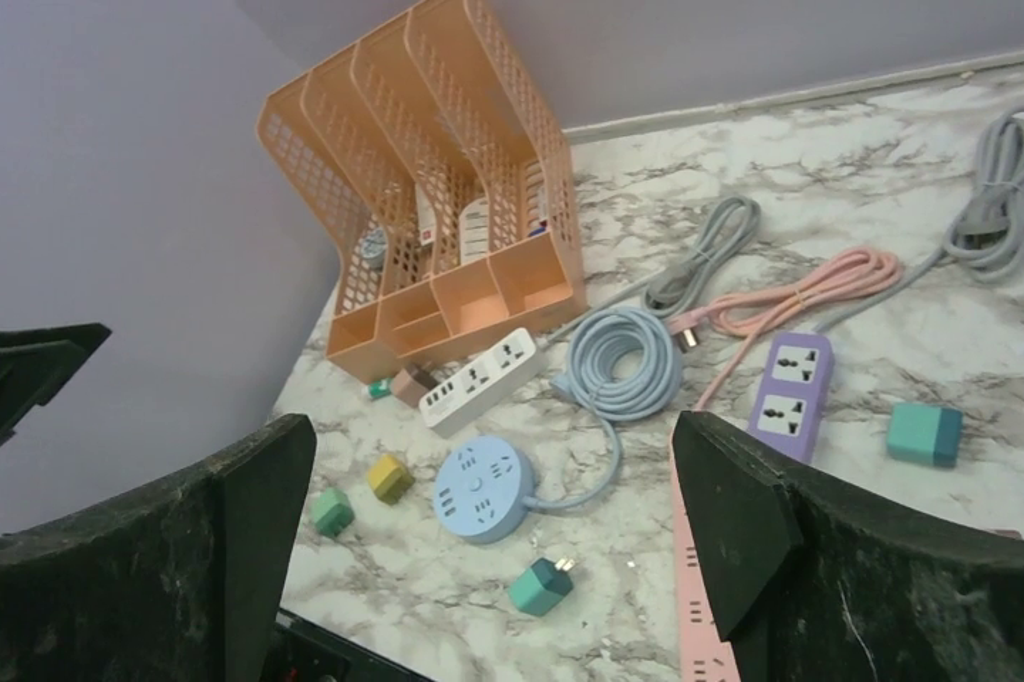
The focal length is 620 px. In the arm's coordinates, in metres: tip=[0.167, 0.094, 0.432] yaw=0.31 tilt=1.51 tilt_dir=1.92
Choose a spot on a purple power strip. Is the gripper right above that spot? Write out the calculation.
Purple power strip: at (788, 405)
Spot straight below the gripper: (790, 661)
Gap right in the picture ≈ 0.050 m
Gap up in the picture ≈ 0.188 m
Picture right, in the arm's axes = (cos(yaw), sin(yaw)) = (cos(0.31), sin(0.31)) = (0.952, 0.305)
Picture up, in the arm's axes = (-sin(yaw), cos(yaw)) = (-0.305, 0.952)
Move = gap right * picture right + gap up * picture up = 0.050 * (0.952, 0.305) + 0.188 * (-0.305, 0.952) = (-0.010, 0.194) m
Goal = tip + move = (0.167, 0.094) + (-0.010, 0.194) = (0.157, 0.288) m
Distance to move = sqrt((-0.010)^2 + 0.194^2) = 0.194 m
Lined up (within 0.02 m)? 0.194 >= 0.02, so no
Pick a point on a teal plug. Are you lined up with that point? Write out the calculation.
Teal plug: at (923, 426)
Spot straight below the gripper: (790, 661)
Gap right in the picture ≈ 0.138 m
Gap up in the picture ≈ 0.146 m
Picture right, in the arm's axes = (cos(yaw), sin(yaw)) = (cos(0.31), sin(0.31)) = (0.952, 0.305)
Picture up, in the arm's axes = (-sin(yaw), cos(yaw)) = (-0.305, 0.952)
Move = gap right * picture right + gap up * picture up = 0.138 * (0.952, 0.305) + 0.146 * (-0.305, 0.952) = (0.087, 0.181) m
Goal = tip + move = (0.167, 0.094) + (0.087, 0.181) = (0.254, 0.275) m
Distance to move = sqrt(0.087^2 + 0.181^2) = 0.201 m
Lined up (within 0.02 m)? 0.201 >= 0.02, so no
